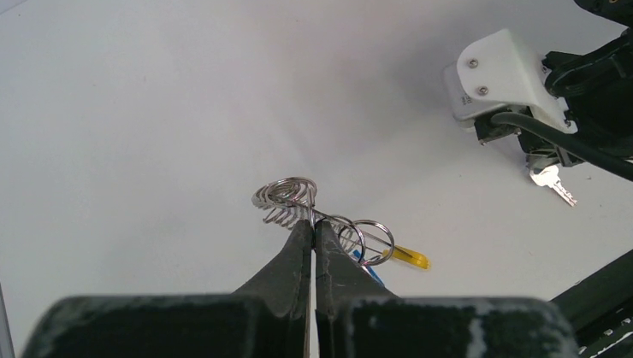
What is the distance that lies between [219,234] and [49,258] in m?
0.200

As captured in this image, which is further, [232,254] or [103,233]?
[103,233]

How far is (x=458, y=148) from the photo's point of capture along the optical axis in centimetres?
37.6

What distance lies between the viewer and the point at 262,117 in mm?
426

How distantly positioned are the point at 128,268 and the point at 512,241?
15.23 inches

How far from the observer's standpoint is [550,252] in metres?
0.330

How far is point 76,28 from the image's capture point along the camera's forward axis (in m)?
0.521

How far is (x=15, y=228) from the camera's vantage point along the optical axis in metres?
0.428

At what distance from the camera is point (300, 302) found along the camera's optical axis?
0.071 m

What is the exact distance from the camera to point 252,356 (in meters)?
0.032

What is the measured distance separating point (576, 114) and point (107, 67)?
522 millimetres

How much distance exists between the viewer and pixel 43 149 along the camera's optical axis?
1.509 feet

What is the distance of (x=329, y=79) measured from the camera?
0.428 m

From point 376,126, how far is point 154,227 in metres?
0.265

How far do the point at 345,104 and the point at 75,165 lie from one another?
33.1 cm

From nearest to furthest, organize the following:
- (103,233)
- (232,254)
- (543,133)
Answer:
(543,133) < (232,254) < (103,233)

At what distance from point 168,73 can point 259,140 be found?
0.162 metres

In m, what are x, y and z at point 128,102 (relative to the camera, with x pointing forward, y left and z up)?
(0.463, 0.236, 0.097)

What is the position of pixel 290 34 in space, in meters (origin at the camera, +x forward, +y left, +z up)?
(0.459, 0.032, 0.179)

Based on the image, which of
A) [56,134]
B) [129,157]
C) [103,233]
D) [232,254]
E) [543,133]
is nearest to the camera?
[543,133]

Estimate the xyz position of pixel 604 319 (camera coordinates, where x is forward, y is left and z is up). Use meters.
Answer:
(0.308, -0.246, -0.120)

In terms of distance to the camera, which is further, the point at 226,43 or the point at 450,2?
the point at 226,43

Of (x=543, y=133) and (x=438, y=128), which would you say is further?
(x=438, y=128)
